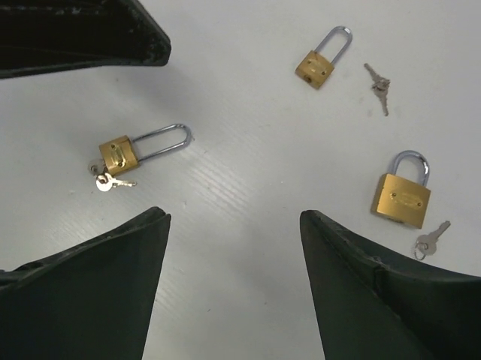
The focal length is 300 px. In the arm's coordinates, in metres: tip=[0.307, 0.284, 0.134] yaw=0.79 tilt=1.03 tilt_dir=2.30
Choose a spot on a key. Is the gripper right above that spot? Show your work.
Key: pixel (426, 241)
Spot straight below the gripper: (222, 219)
Gap right in the picture ≈ 0.199 m
Gap up in the picture ≈ -0.021 m
Picture right, in the arm's axes = (cos(yaw), sin(yaw)) = (cos(0.79), sin(0.79)) = (0.704, 0.710)
Picture up, in the arm's axes = (-sin(yaw), cos(yaw)) = (-0.710, 0.704)
Move = gap right · picture right + gap up · picture up = 0.199 · (0.704, 0.710) + (-0.021) · (-0.710, 0.704) = (0.155, 0.127) m
New position = tip + move = (0.307, 0.284) + (0.155, 0.127) = (0.462, 0.411) m
Length of the move = √(0.155² + 0.127²) = 0.200 m
Lined up (within 0.02 m)? 0.200 ≥ 0.02, so no
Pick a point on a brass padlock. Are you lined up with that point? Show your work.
Brass padlock: pixel (121, 159)
Spot straight below the gripper: (222, 219)
Gap right in the picture ≈ -0.090 m
Gap up in the picture ≈ 0.051 m
Picture right, in the arm's axes = (cos(yaw), sin(yaw)) = (cos(0.79), sin(0.79)) = (0.704, 0.710)
Picture up, in the arm's axes = (-sin(yaw), cos(yaw)) = (-0.710, 0.704)
Move = gap right · picture right + gap up · picture up = -0.090 · (0.704, 0.710) + 0.051 · (-0.710, 0.704) = (-0.100, -0.028) m
New position = tip + move = (0.307, 0.284) + (-0.100, -0.028) = (0.207, 0.256) m
Length of the move = √((-0.100)² + (-0.028)²) = 0.104 m
Lined up (within 0.02 m)? 0.104 ≥ 0.02, so no
